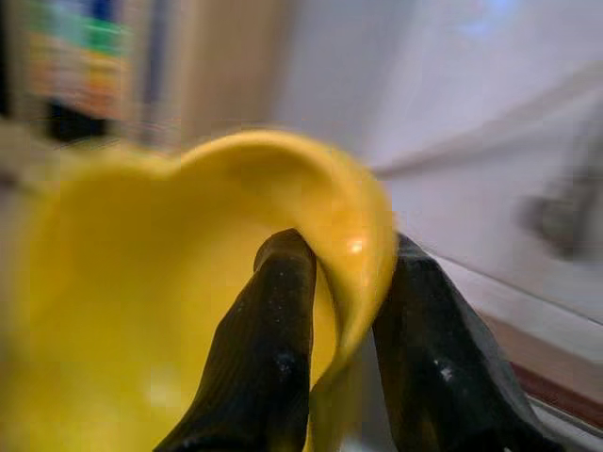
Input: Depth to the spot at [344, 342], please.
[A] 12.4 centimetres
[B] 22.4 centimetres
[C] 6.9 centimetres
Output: C
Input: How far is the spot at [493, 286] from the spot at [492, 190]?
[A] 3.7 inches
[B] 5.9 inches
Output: A
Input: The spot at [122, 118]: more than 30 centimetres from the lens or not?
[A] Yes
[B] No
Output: B
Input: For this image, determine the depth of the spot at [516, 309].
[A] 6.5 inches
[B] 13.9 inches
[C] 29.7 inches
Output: B
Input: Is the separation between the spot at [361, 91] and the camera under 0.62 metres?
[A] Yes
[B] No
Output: A
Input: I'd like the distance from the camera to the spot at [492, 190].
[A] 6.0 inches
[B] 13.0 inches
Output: B
